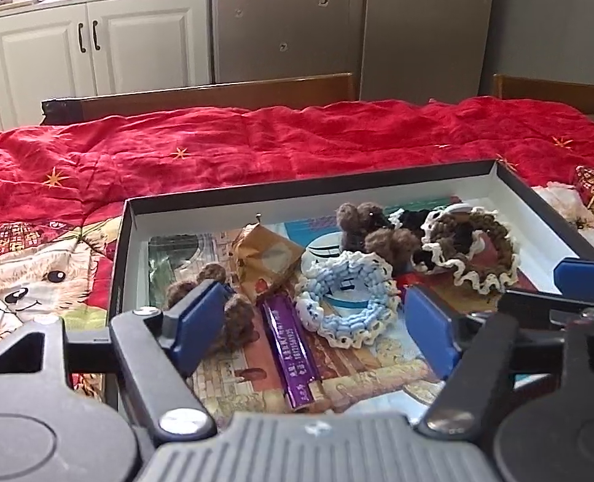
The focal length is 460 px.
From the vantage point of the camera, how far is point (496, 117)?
54.5 cm

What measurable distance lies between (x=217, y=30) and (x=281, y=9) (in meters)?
0.195

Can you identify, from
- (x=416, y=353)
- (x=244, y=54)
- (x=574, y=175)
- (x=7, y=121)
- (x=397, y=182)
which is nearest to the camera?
(x=416, y=353)

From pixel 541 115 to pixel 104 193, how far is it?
1.819 feet

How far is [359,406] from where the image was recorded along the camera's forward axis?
23.4cm

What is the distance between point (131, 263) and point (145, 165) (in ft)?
0.505

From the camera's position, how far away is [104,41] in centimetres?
144.9

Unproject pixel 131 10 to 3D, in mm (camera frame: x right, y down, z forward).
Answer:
(-604, -800, 1405)

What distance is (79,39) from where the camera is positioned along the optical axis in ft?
4.652

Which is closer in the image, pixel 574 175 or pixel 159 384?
pixel 159 384

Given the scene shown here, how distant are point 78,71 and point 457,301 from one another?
1652 millimetres

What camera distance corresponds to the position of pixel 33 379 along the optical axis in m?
0.070

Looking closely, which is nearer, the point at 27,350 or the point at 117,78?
the point at 27,350

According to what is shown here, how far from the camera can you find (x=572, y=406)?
0.197 feet

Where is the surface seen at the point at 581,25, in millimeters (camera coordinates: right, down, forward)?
(815, -592, 1012)

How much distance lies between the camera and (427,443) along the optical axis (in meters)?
0.059

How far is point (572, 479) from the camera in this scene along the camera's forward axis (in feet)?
0.149

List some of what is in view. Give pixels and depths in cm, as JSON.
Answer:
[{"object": "blue-white scrunchie", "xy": [346, 302], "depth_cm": 28.0}, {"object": "brown packet", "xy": [266, 256], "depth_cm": 28.5}, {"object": "purple bar", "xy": [290, 354], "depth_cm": 24.7}, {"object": "red quilt", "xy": [17, 268], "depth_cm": 31.0}, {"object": "brown scrunchie", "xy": [472, 244], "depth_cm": 31.1}, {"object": "black tray", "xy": [312, 183], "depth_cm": 35.3}]
